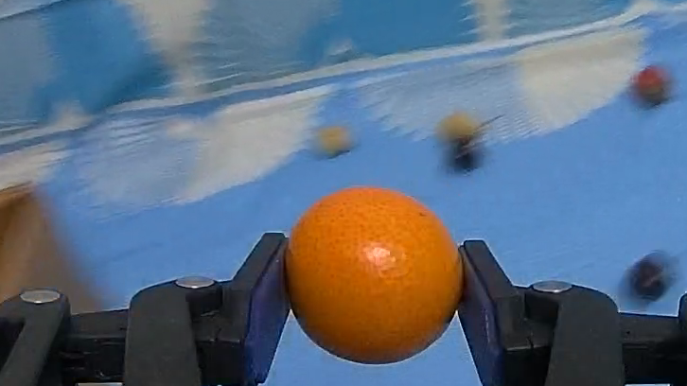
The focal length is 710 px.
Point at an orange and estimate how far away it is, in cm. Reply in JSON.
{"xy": [374, 267], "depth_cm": 12.0}
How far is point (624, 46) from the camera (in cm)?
61.5
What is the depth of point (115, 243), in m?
0.557
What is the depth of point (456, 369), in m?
0.384
